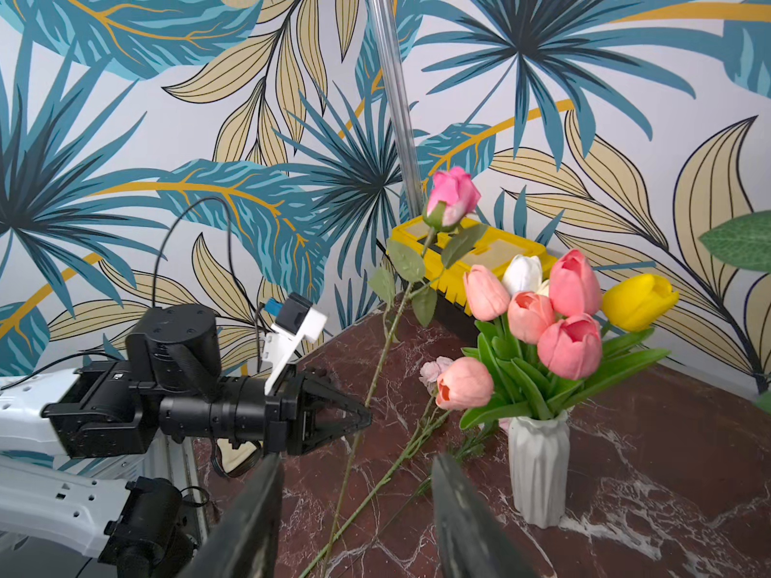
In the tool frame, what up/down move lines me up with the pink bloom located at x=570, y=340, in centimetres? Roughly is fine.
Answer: down 4 centimetres
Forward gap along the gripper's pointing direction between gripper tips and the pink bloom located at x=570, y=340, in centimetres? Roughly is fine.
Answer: 11 centimetres
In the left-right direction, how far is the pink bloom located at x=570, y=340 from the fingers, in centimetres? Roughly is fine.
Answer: right 14 centimetres
